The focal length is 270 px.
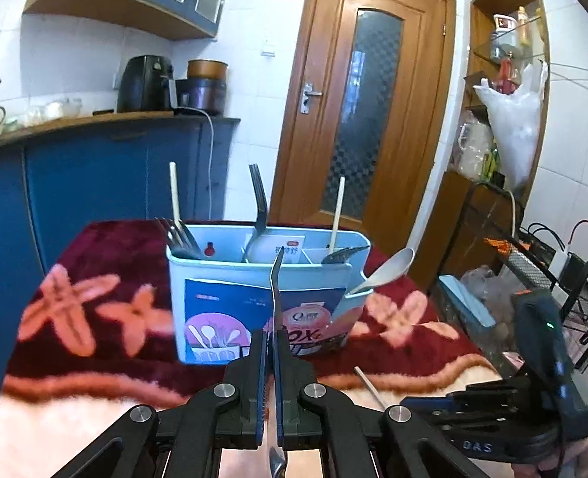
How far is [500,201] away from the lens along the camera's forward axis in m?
0.60

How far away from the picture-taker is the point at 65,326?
0.670ft

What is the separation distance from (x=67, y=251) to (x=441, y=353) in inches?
22.09

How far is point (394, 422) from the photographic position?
5.9 centimetres

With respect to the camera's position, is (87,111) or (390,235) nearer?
(87,111)

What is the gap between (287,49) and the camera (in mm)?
1240

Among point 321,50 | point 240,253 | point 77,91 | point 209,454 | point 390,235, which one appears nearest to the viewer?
point 209,454

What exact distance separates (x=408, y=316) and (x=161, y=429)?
0.39 metres

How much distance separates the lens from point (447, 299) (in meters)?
0.56

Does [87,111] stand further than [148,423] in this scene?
Yes

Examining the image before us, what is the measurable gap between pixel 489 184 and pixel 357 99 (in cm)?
98.7

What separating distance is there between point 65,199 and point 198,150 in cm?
73.5

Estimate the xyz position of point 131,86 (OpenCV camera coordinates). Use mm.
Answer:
(-673, -683, 872)

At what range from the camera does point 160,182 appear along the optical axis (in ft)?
3.02

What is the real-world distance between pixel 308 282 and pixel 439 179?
143.2cm

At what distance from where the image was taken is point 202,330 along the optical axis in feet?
0.63

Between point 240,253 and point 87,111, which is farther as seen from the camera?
point 87,111

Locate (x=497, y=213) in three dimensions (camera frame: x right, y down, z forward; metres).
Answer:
(0.588, -0.090, 0.613)

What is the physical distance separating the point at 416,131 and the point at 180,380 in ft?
5.04

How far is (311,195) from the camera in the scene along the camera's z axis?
5.113ft

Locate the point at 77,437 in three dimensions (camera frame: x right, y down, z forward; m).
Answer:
(-0.163, 0.147, 0.111)

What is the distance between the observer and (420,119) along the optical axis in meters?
1.27

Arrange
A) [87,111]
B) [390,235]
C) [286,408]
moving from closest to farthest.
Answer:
[286,408] < [87,111] < [390,235]
